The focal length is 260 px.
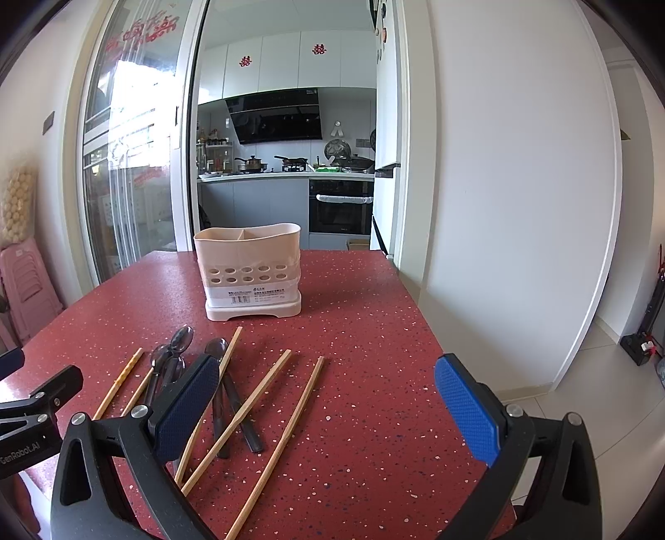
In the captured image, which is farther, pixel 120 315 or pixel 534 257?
pixel 534 257

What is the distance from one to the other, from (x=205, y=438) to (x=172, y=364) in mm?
98

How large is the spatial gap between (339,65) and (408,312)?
2.220 metres

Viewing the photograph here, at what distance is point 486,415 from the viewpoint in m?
0.061

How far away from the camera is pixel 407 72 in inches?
15.21

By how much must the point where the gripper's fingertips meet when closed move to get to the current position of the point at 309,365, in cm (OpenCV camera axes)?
(-1.8, 5.2, 13.8)

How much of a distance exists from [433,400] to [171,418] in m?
0.227

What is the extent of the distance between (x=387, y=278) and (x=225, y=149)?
2.508 meters

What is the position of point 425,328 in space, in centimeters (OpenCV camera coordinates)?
(13.7, 6.2, 33.2)

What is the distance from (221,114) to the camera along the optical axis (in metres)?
2.089

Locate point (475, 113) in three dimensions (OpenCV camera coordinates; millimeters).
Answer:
(304, -348, 367)

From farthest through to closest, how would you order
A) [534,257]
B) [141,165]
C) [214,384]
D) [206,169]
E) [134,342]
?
[206,169] → [141,165] → [534,257] → [134,342] → [214,384]

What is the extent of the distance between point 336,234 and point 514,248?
5.436 feet

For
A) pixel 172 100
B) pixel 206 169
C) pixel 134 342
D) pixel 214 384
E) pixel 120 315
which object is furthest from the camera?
pixel 206 169

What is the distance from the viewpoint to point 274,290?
328mm

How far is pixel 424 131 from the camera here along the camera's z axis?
44.0cm

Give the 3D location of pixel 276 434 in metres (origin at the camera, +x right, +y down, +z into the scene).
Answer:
(-0.041, 0.125, 0.183)

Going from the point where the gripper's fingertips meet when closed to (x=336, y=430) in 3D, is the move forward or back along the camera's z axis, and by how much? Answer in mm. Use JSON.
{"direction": "forward", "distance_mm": 60}

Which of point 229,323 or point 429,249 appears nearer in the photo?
point 229,323

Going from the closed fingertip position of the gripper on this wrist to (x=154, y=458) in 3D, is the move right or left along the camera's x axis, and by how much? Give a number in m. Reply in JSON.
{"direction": "left", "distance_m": 0.044}

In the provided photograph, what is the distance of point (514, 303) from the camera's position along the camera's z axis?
0.509 meters

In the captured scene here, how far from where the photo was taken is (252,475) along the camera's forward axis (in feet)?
0.472

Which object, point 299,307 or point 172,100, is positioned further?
point 172,100

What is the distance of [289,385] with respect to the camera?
9.34 inches

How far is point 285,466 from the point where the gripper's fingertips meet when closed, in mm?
108

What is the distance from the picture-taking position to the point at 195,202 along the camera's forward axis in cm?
74.6

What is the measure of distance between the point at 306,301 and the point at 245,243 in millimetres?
151
